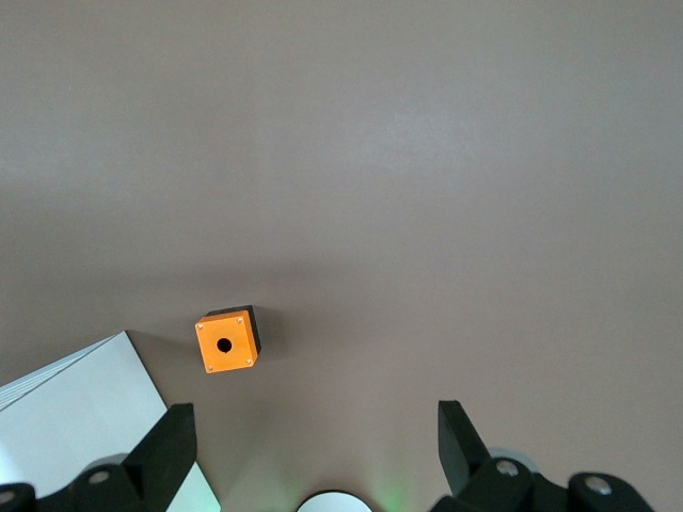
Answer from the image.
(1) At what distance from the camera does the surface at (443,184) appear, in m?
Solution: around 0.620 metres
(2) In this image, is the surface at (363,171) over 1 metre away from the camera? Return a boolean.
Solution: false
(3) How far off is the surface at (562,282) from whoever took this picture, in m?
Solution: around 0.644 metres
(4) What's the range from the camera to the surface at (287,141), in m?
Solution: around 0.610 metres
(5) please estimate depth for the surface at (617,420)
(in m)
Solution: around 0.684 metres
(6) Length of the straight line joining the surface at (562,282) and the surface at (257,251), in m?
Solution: around 0.479 metres
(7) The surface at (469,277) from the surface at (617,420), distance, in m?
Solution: around 0.359 metres
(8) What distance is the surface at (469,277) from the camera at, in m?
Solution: around 0.644 metres
